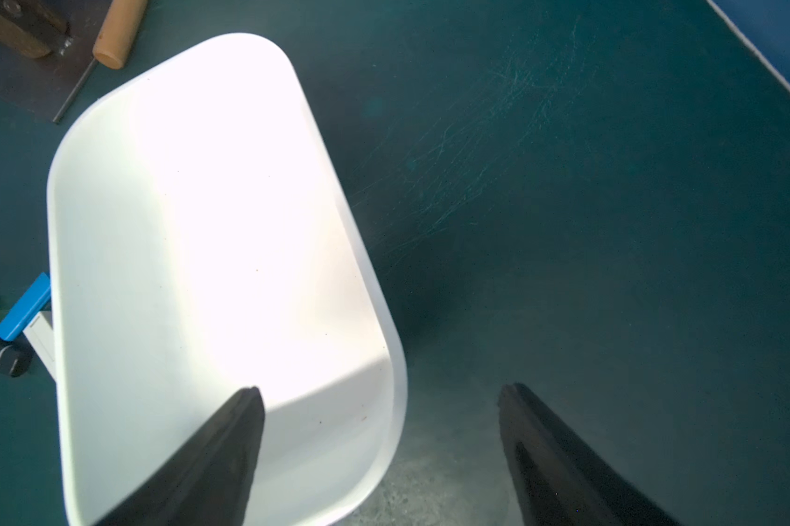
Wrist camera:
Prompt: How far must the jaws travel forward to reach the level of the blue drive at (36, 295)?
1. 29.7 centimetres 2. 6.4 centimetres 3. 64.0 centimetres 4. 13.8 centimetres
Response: 4.

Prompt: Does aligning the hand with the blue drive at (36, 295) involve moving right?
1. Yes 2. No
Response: 2.

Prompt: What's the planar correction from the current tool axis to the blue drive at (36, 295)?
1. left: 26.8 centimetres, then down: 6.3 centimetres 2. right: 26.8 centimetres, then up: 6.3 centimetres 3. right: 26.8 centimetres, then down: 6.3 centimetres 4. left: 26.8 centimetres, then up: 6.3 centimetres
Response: 1.

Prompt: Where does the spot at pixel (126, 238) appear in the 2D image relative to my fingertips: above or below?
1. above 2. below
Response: 1.

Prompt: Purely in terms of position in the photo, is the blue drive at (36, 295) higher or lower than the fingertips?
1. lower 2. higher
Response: 2.

